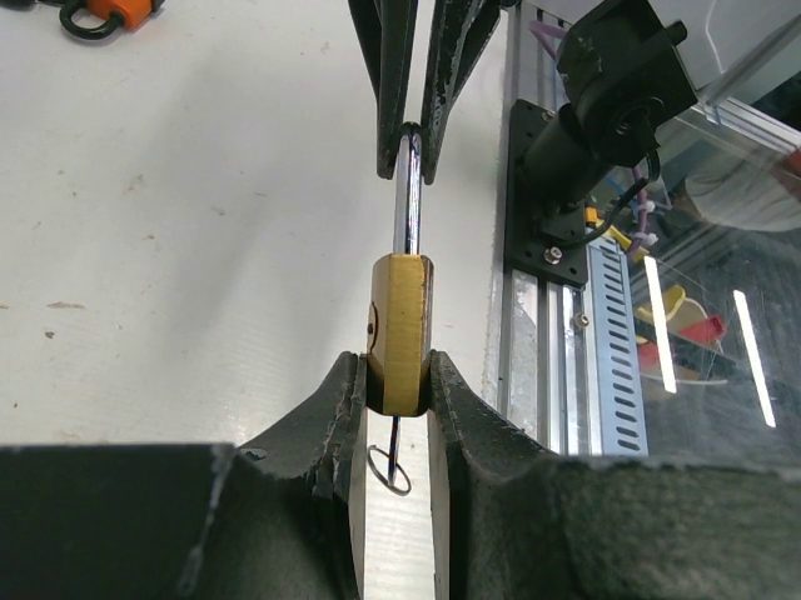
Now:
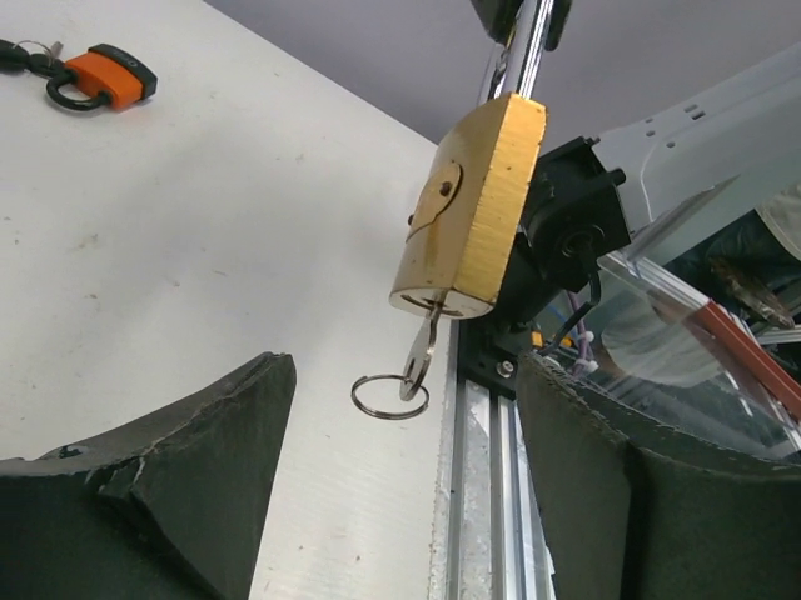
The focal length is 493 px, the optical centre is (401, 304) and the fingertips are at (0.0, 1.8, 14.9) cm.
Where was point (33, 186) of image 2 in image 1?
[74, 134]
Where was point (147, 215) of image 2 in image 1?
[182, 145]
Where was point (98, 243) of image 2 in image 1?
[144, 182]
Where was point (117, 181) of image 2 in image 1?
[148, 113]
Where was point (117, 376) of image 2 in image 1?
[186, 310]
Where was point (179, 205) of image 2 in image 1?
[211, 128]
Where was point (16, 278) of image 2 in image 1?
[83, 230]
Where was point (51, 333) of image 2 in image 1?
[123, 277]
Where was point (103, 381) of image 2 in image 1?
[176, 316]
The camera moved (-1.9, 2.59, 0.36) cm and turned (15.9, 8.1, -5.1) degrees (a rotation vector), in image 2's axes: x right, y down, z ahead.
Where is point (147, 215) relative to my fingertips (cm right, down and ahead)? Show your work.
In image 1: (182, 145)
Lens distortion: small
Without the rotation = (182, 145) rotated by (-15.9, -8.1, 5.1) degrees = (117, 259)
Disparity in y = 259 − 215 = 44 px
Pixels from centre = 259 − 304 = -45 px
Depth = (focal length × move down − pixels from centre × move ahead) / disparity = (493 × 2.59 − (-45) × 0.36) / 44 = (1276.87 − (-16.2)) / 44 = 1293.07 / 44 = 29.4 cm
Right of the camera ≈ -15.3 cm
Down from the camera ≈ -5.4 cm
From the fingertips = (right, down, depth) − fingertips = (-15.3, -5.4, 29.4) − (0.0, 1.8, 14.9) = (-15.3, -7.2, 14.5) cm
Would closing now pinch that exact spot? no
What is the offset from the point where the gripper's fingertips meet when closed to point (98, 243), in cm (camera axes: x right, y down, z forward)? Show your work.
In image 1: (144, 182)
Lens distortion: small
Without the rotation = (144, 182) rotated by (-15.9, -8.1, 5.1) degrees = (66, 290)
Disparity in y = 290 − 243 = 47 px
Pixels from centre = 290 − 304 = -14 px
Depth = (focal length × move down − pixels from centre × move ahead) / disparity = (493 × 2.59 − (-14) × 0.36) / 47 = (1276.87 − (-5.04)) / 47 = 1281.91 / 47 = 27.3 cm
Right of the camera ≈ -17.0 cm
Down from the camera ≈ -3.5 cm
From the fingertips = (right, down, depth) − fingertips = (-17.0, -3.5, 27.3) − (0.0, 1.8, 14.9) = (-17.0, -5.3, 12.4) cm
Would closing now pinch that exact spot? no
